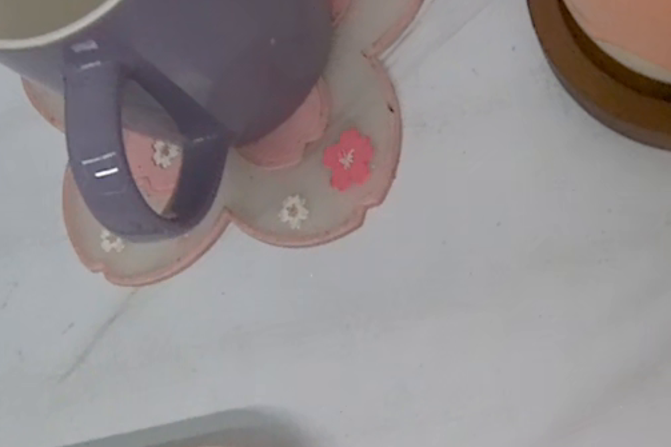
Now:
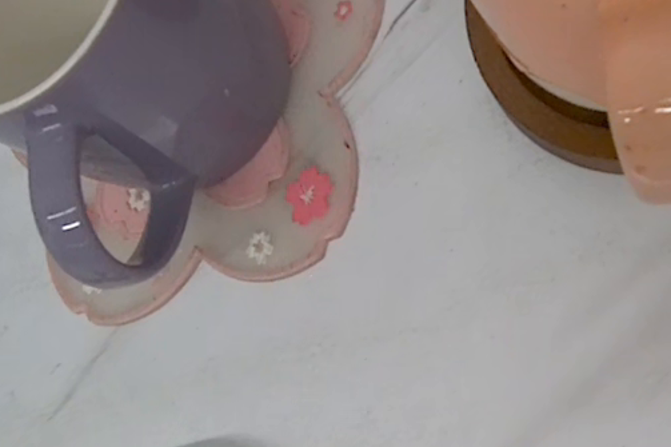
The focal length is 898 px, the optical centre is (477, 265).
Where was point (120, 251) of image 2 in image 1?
[155, 203]
